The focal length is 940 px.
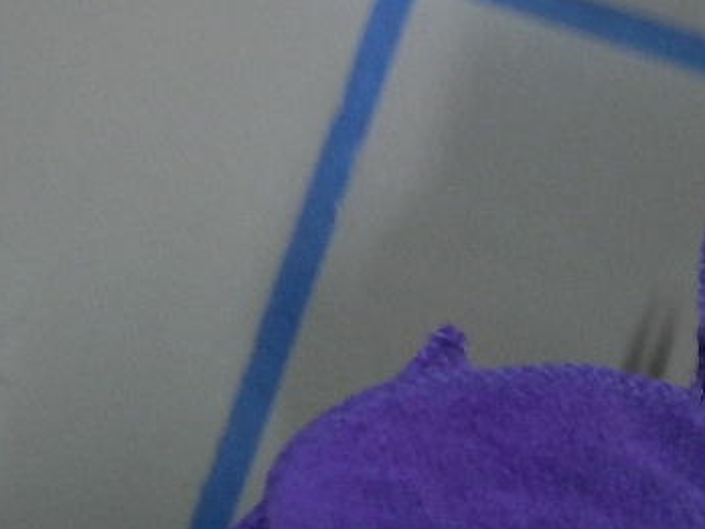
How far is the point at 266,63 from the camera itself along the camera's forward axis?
0.982 ft

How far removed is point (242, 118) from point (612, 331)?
0.13m

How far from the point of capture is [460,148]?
29.6cm

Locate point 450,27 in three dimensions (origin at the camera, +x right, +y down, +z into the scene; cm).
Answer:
(3.2, -7.7, 29.9)

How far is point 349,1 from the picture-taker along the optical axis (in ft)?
0.98

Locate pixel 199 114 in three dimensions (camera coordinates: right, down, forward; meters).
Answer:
(-0.049, -0.048, 0.298)

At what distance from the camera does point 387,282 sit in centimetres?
29.3

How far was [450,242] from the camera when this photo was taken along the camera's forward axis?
294 mm

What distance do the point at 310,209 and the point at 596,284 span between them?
0.09m

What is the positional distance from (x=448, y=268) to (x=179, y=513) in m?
0.11

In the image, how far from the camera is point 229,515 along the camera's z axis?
0.29 metres

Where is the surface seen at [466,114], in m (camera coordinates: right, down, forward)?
(0.037, -0.048, 0.297)

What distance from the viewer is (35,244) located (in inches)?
11.65

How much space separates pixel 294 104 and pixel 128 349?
3.66 inches

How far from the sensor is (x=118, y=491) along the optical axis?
28.9 cm

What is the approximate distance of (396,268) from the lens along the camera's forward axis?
293 millimetres

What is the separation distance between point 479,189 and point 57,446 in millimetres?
152

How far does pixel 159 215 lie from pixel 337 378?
0.08 meters
